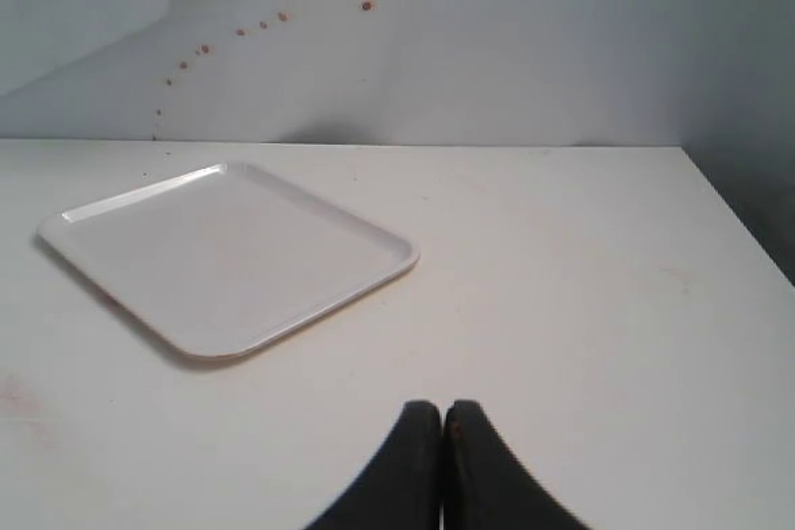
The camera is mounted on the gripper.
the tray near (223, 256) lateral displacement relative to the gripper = Left: 15.8 cm
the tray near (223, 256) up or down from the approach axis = Down
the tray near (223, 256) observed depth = 51.7 cm
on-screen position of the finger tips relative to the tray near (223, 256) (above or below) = Below
